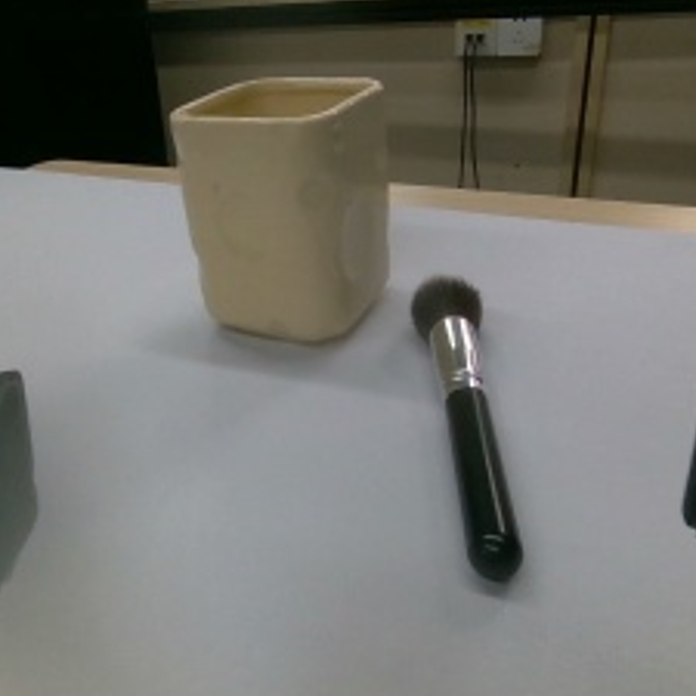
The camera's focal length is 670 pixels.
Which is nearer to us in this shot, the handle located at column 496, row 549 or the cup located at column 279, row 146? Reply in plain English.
I'd say the handle.

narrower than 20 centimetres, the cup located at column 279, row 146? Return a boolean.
True

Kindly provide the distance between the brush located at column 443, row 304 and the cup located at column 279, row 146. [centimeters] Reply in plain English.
It's about 10.2 centimetres.

